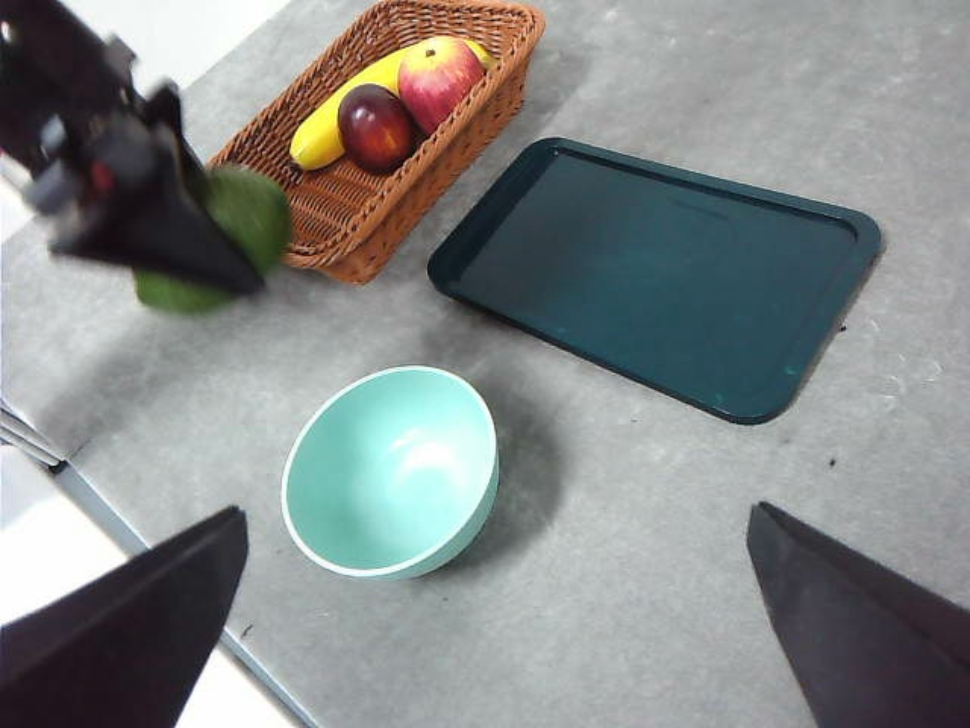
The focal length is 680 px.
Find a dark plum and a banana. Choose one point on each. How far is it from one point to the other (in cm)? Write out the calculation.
Dark plum: at (375, 126), depth ≈ 53.6 cm
Banana: at (326, 120), depth ≈ 56.9 cm
Gap in the image plane ≈ 4.9 cm
Depth gap = 56.9 - 53.6 = 3.3 cm
Straight-line distance = sqrt(gap in the image plane^2 + depth gap^2) = sqrt(4.9^2 + 3.3^2) = 5.9 cm
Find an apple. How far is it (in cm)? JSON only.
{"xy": [440, 81], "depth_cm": 52.6}
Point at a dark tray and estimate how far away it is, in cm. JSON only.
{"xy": [653, 273], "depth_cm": 44.8}
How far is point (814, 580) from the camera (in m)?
0.099
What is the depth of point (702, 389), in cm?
39.1
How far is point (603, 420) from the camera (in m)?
0.402
